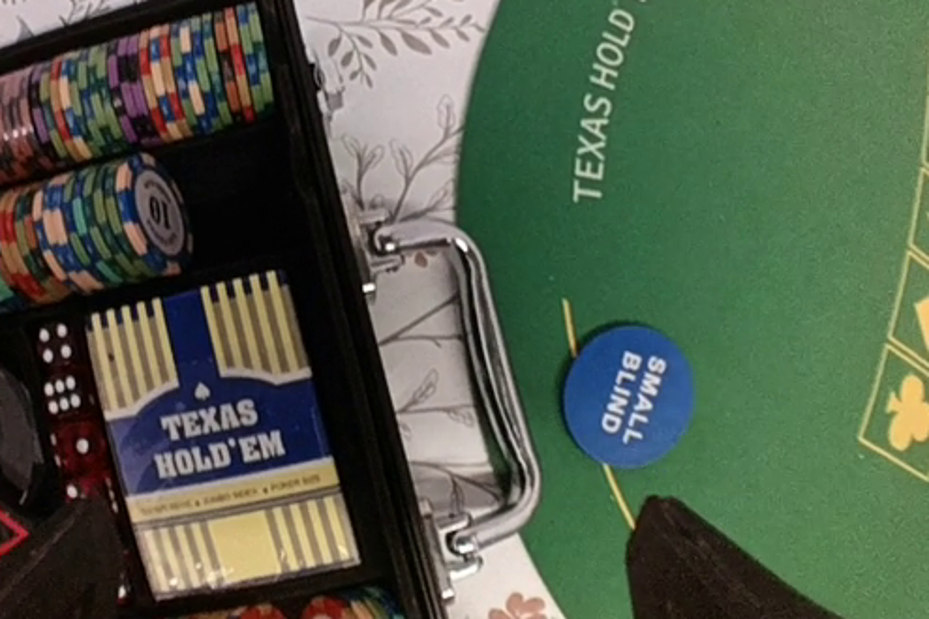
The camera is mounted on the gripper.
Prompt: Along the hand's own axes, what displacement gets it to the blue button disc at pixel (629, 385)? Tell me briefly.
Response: It's 3.4 inches right, 2.0 inches down and 3.7 inches forward.

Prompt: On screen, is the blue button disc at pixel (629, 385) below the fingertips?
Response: No.

